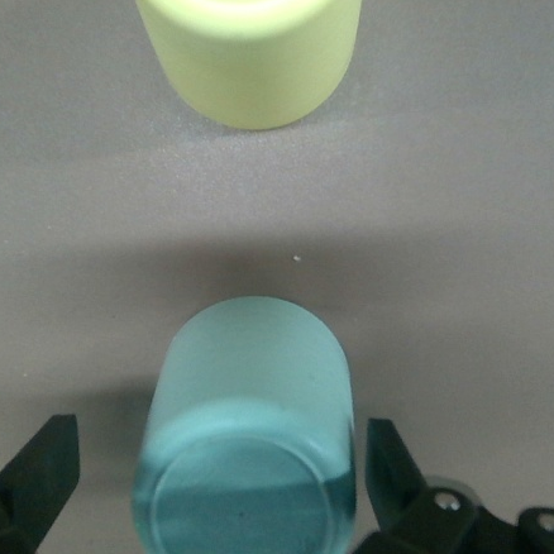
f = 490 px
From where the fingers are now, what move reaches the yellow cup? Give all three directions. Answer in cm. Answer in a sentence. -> The yellow cup is 0.9 cm to the right, 11.5 cm up and 4.4 cm back.
